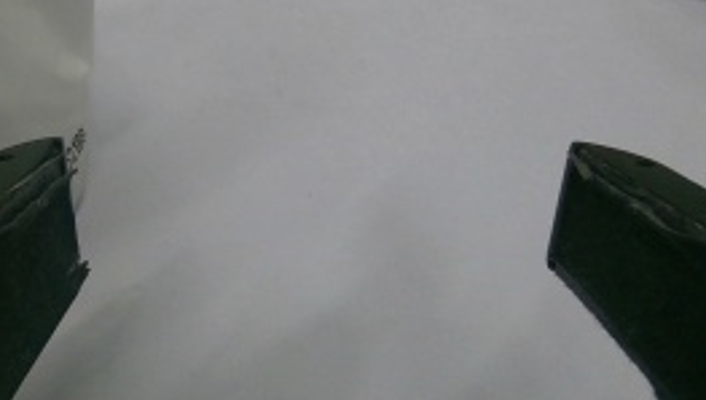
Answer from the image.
Prompt: Please give distance of point (197, 210) from point (132, 350). Give it in millimetres.
Response: About 36mm

Prompt: From the camera's point of view, is point (650, 208) or point (449, 310) farther away?
Response: Point (449, 310)

Prompt: Need depth of point (618, 291) from the camera. Give it in millimetres.
Response: About 78mm

Prompt: Out of point (197, 210) and point (132, 350), which one is the farther away?
Response: Point (197, 210)

Prompt: What distance separates point (640, 205) from the camera in millimetres?
Response: About 75mm

Prompt: How far is point (369, 159) from me, looking through this camera in millimetres?
Response: About 157mm

